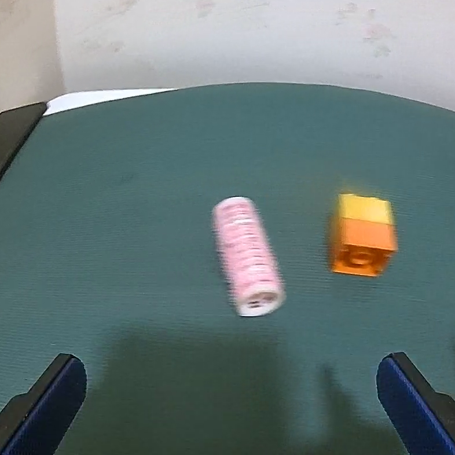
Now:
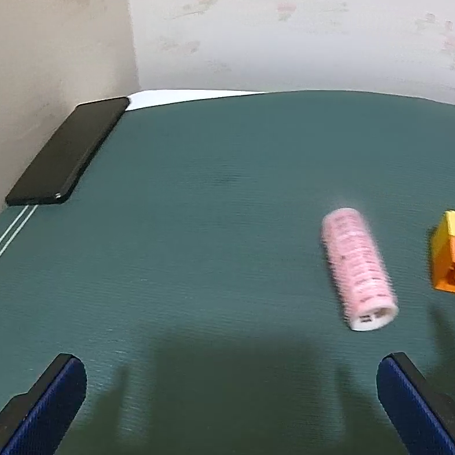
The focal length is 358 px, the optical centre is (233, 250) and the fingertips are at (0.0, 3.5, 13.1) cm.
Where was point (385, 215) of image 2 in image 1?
[281, 203]
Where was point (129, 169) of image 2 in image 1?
[41, 173]
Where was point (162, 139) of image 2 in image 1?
[73, 142]
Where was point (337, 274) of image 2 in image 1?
[223, 262]
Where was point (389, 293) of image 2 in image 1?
[275, 277]
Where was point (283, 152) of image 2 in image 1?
[184, 147]
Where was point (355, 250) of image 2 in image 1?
[240, 238]
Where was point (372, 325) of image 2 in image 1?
[261, 310]
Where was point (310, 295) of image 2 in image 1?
[203, 286]
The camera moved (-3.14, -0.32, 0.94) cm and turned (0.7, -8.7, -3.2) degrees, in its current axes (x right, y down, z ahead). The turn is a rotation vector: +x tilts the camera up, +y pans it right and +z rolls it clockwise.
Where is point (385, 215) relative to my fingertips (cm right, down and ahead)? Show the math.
Match in image 1: (281, 203)
Lens distortion: too large to triangulate
Estimated depth ≈ 22.8 cm
Right of the camera ≈ 10.4 cm
Down from the camera ≈ -2.4 cm
From the fingertips = (right, down, depth) − fingertips = (10.4, -2.4, 22.8) − (0.0, 3.5, 13.1) = (10.4, -5.9, 9.7) cm
Between the fingers? no
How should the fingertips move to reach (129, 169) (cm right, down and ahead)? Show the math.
Match in image 1: (41, 173)
Lens distortion: too large to triangulate
Estimated depth ≈ 28.5 cm
Right of the camera ≈ -8.7 cm
Down from the camera ≈ -6.8 cm
From the fingertips = (right, down, depth) − fingertips = (-8.7, -6.8, 28.5) − (0.0, 3.5, 13.1) = (-8.7, -10.3, 15.4) cm
Between the fingers? no
